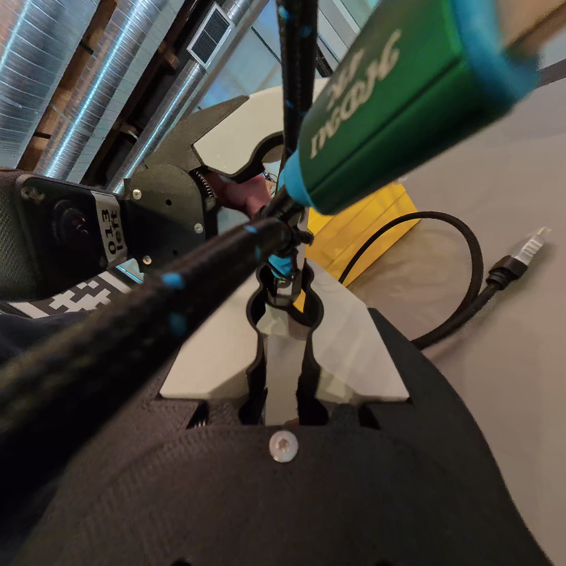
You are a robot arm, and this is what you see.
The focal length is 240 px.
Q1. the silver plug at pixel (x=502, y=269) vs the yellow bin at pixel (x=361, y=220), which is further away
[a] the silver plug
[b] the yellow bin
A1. b

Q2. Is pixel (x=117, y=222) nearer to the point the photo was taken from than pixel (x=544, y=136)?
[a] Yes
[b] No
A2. a

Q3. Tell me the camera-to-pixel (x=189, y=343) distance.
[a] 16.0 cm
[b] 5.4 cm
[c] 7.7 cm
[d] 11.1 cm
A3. c

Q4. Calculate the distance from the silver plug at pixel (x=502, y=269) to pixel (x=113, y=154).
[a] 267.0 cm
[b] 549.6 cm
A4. b

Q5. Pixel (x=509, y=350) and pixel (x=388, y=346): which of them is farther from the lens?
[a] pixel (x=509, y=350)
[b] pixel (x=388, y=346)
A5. a

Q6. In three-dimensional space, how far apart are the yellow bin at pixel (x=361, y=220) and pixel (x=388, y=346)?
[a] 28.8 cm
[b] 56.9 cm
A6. a

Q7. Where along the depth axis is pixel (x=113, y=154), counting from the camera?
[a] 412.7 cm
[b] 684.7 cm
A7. a

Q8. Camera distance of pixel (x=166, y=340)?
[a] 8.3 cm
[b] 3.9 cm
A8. b

